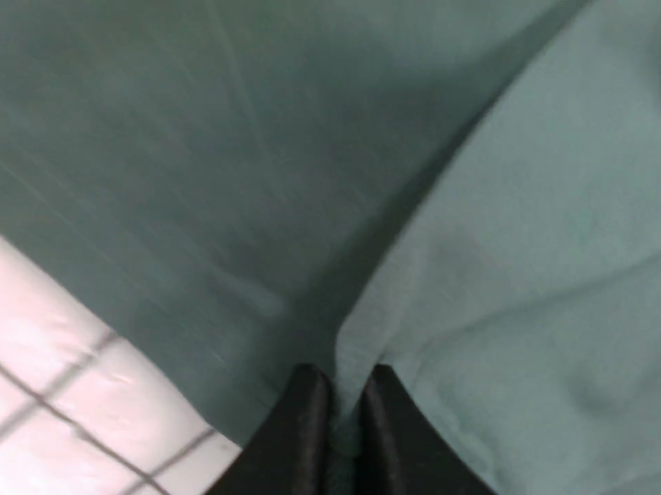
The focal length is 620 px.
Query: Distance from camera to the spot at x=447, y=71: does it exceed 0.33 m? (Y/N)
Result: N.
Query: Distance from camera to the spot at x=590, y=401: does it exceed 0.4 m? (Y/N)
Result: N.
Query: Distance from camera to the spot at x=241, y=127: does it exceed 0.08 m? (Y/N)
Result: Y.
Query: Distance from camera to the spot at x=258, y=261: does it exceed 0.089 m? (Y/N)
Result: Y.
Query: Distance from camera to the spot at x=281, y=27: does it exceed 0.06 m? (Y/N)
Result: Y.
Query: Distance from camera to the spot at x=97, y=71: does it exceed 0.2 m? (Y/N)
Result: N.
